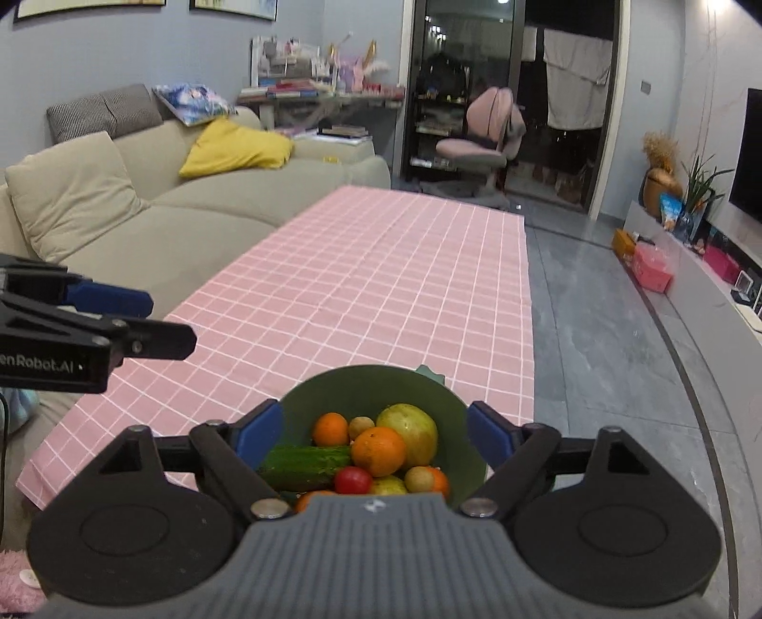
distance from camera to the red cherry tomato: 26.2 centimeters
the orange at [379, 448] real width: 4.4 centimeters
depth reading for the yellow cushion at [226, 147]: 125.7 centimeters
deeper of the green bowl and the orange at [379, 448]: The green bowl
